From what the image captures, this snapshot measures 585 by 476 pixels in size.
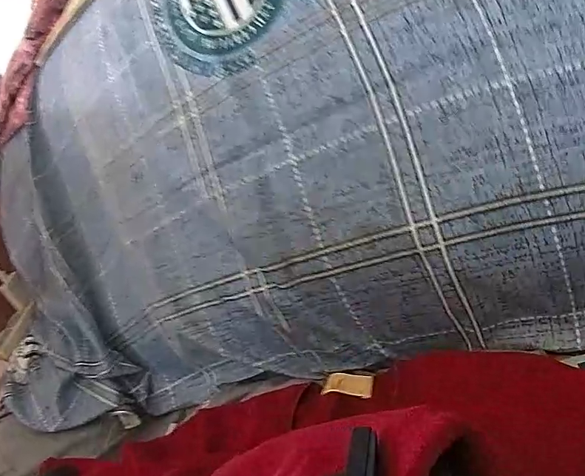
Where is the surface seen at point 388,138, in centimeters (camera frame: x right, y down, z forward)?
(5.9, -6.5, 28.1)

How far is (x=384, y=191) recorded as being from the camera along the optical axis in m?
0.29

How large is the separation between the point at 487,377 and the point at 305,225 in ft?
0.54

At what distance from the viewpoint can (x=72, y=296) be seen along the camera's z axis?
499 mm

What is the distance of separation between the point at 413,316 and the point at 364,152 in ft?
0.39

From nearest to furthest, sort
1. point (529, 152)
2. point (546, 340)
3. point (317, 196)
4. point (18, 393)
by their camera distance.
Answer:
point (529, 152) < point (546, 340) < point (317, 196) < point (18, 393)

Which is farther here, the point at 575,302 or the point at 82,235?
the point at 82,235

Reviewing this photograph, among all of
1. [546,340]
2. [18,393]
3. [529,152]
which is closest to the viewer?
[529,152]

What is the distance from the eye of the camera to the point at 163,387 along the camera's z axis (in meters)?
0.51

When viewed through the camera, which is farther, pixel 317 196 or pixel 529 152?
pixel 317 196

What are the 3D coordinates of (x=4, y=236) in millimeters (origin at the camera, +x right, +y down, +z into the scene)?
(-453, -25, 608)

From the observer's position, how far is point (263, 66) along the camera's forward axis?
31.8 centimetres

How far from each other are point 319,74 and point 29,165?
1.352 feet

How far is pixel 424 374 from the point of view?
0.29 metres

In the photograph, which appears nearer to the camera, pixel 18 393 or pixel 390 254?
pixel 390 254

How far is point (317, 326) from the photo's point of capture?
35.2 centimetres

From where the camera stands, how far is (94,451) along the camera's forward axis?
46.6 cm

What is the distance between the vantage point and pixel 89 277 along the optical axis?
1.697ft

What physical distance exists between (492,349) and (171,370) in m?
0.35

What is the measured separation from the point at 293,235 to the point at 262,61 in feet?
0.43

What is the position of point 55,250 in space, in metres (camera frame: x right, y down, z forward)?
(-0.290, 0.003, 0.502)

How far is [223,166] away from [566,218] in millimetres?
249

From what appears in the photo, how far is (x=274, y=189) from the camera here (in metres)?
0.34
